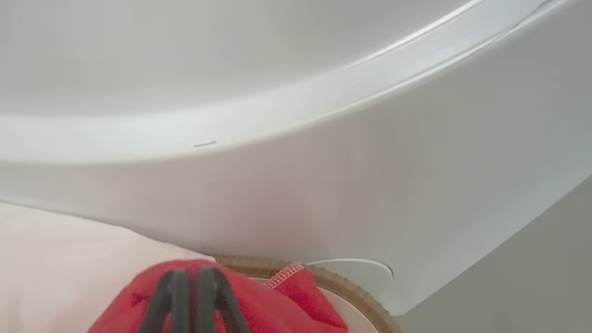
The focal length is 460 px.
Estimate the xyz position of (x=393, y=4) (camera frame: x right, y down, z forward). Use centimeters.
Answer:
(3.8, -6.5, 21.0)

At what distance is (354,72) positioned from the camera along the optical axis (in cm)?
22.2

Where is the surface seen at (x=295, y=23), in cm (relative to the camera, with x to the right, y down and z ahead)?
(-0.2, -6.1, 21.3)

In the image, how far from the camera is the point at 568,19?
0.717ft

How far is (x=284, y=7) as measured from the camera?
0.685ft

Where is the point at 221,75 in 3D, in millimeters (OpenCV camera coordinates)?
(-35, -42, 221)

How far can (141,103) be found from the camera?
22.4cm

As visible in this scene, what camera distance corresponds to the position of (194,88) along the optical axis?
0.732 ft

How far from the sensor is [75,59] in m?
0.21

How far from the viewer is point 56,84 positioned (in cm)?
21.0

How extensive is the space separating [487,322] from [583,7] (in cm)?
40.8

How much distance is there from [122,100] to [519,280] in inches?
20.95

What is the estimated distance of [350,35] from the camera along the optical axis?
0.22 m

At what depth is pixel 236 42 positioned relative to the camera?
21.5 centimetres

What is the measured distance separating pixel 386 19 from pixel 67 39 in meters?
0.14

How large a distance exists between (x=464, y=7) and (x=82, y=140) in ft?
0.59
